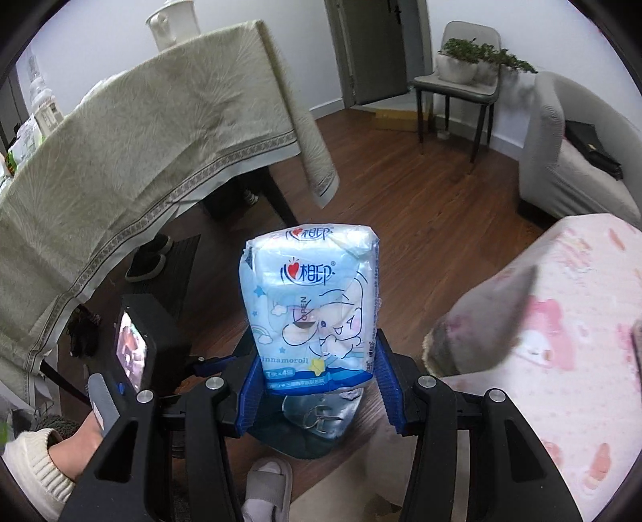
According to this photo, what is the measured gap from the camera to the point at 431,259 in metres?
0.76

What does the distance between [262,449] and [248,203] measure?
3.327 feet

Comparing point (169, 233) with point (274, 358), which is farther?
point (169, 233)

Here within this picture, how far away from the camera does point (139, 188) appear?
30.0 cm

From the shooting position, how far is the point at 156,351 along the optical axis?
11.5 cm

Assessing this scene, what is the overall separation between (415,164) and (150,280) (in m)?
1.43

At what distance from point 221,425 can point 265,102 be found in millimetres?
442

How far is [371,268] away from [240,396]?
6.8 cm

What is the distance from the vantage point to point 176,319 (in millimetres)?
800

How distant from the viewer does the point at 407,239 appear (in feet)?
2.72

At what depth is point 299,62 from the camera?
1363 mm

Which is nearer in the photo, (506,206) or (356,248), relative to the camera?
(356,248)

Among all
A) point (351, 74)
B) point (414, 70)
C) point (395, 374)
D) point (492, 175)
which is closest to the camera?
point (395, 374)

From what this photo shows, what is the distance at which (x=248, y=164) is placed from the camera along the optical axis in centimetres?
41.3

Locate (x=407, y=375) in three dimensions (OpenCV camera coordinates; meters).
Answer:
(0.032, 0.038, 0.081)

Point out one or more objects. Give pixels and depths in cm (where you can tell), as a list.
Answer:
- light blue tissue pack (315, 304): 9.5 cm
- teal bin (297, 441)
- beige cloth (120, 160)

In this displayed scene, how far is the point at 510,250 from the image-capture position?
710 millimetres

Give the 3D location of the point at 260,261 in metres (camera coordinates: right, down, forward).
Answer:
(-0.023, -0.004, 0.092)
